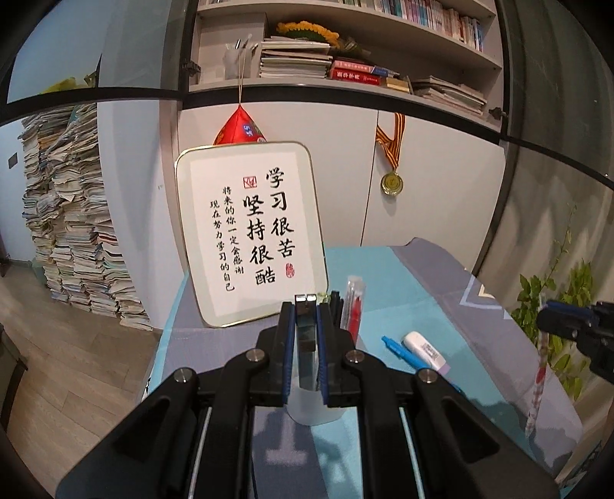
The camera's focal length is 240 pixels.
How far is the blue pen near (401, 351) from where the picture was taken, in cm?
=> 26.4 cm.
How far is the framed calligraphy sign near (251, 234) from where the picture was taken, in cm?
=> 30.4 cm.
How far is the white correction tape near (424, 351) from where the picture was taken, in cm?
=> 25.5 cm.
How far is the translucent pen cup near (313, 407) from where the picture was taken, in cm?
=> 16.3 cm.
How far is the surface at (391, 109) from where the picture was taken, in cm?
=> 52.4 cm.
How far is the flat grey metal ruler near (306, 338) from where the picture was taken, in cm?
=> 11.7 cm.
